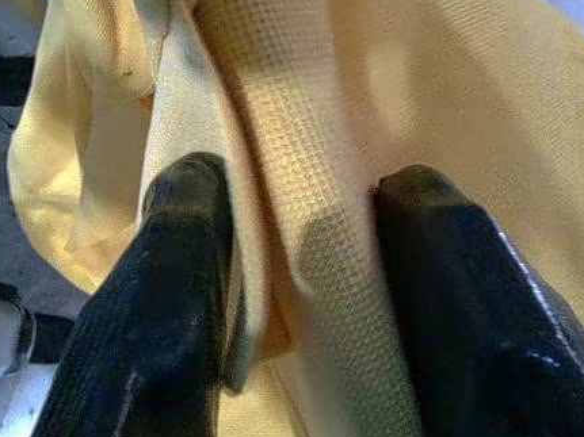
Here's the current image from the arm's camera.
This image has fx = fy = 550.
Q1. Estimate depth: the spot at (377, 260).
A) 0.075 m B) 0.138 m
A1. A)

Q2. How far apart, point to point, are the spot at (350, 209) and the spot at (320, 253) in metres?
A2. 0.007 m

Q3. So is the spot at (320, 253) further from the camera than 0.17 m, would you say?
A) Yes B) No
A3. B)

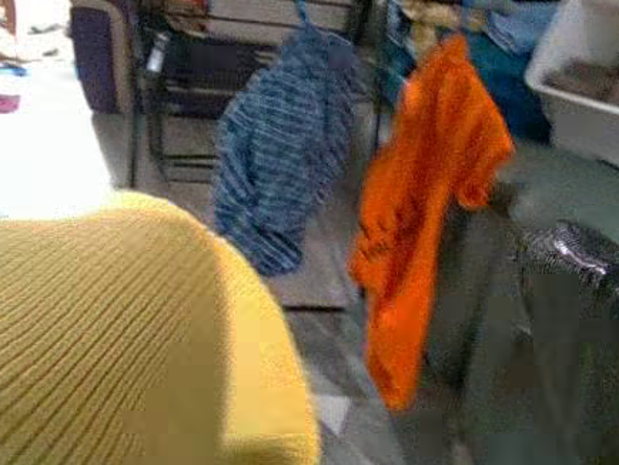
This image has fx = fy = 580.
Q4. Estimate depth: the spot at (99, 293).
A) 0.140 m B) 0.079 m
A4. B)

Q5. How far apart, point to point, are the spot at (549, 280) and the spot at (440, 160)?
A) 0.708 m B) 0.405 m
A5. A)

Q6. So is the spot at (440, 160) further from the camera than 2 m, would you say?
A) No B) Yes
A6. A)

